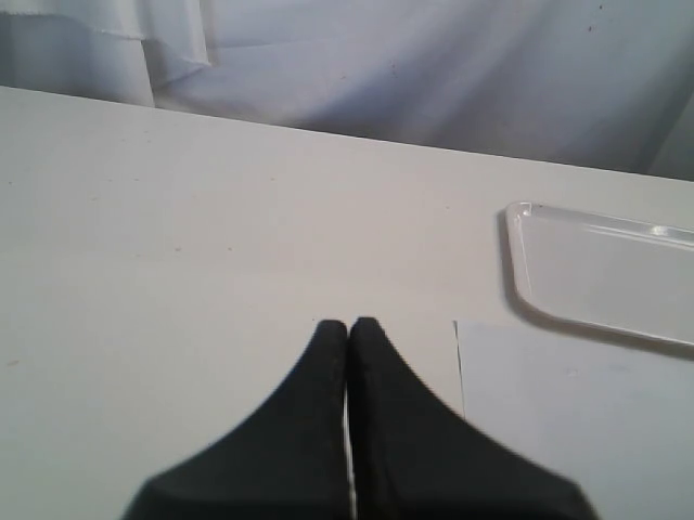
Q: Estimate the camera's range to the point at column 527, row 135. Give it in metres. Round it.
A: 0.95 metres
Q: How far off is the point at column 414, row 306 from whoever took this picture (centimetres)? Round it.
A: 44 centimetres
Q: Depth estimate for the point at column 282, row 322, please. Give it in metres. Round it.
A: 0.40 metres
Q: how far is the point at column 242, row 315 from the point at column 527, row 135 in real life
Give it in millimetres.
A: 721 millimetres
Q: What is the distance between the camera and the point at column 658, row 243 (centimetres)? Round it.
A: 58 centimetres
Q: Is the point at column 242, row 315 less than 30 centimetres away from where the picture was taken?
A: no
